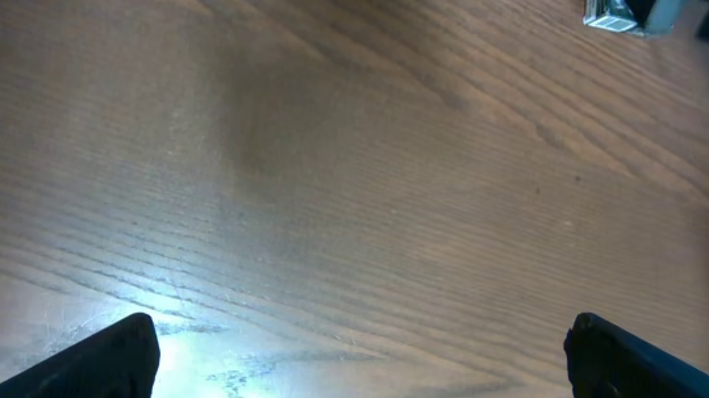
Which is farther from the spot the photo was taken from, the spot at pixel x=120, y=108 or the spot at pixel x=395, y=15? Answer: The spot at pixel x=395, y=15
Which is farther from the spot the photo was taken from, the spot at pixel x=624, y=50 or the spot at pixel x=96, y=206? Answer: The spot at pixel x=624, y=50
Which is farther from the spot the photo was taken from, the spot at pixel x=146, y=264 or the spot at pixel x=411, y=8? Answer: The spot at pixel x=411, y=8
What's the camera depth reading for the spot at pixel x=328, y=97? Round it. Answer: 0.28 m
